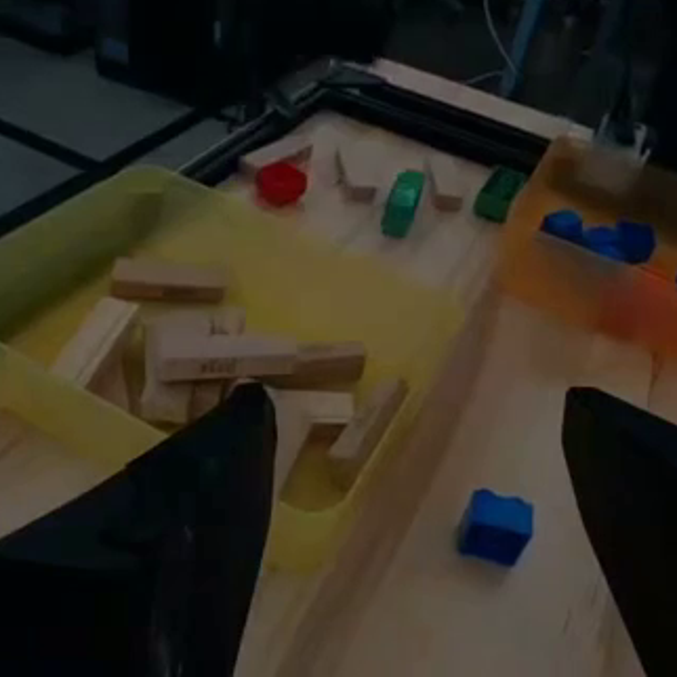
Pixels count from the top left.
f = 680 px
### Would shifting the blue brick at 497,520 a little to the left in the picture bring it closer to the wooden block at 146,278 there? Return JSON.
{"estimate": "yes"}

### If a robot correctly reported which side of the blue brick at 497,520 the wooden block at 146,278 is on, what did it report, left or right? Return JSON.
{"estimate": "left"}

